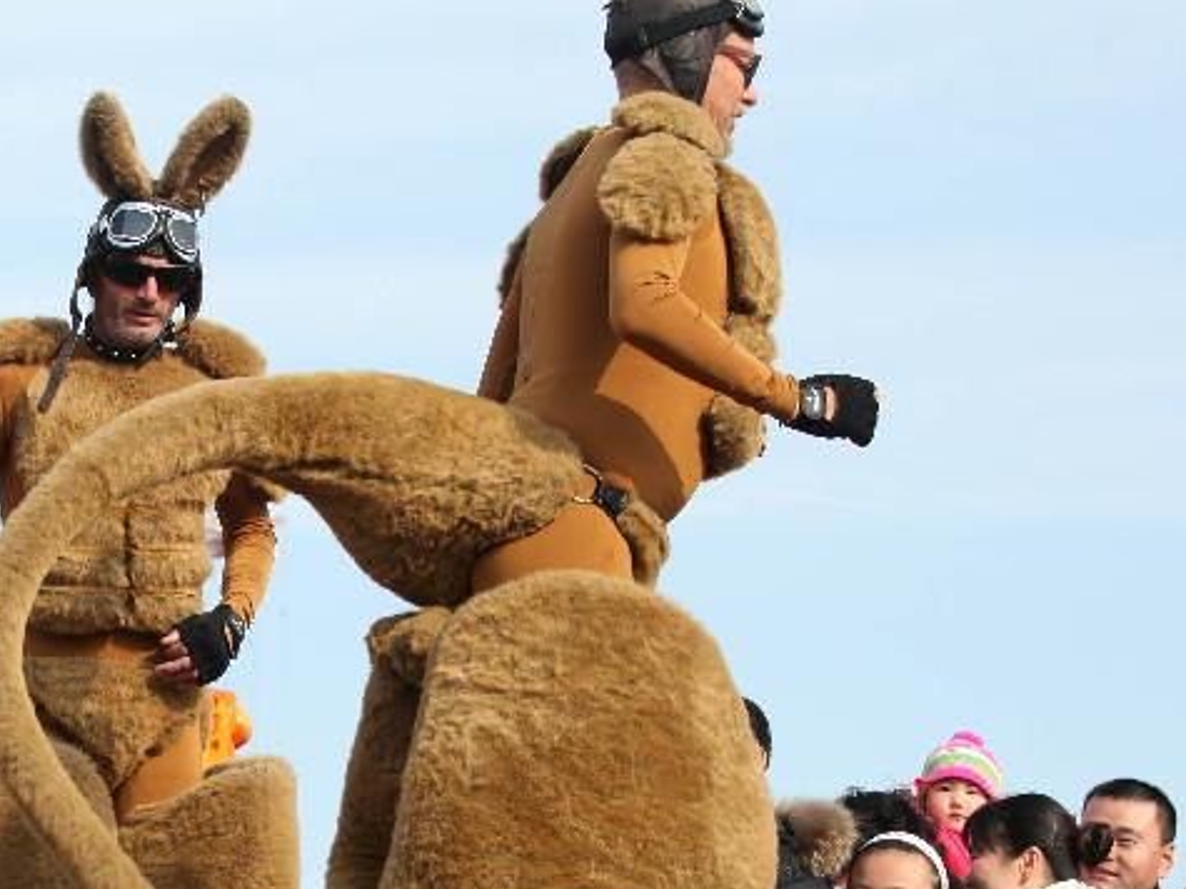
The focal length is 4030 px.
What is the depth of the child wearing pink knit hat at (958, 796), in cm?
938.3
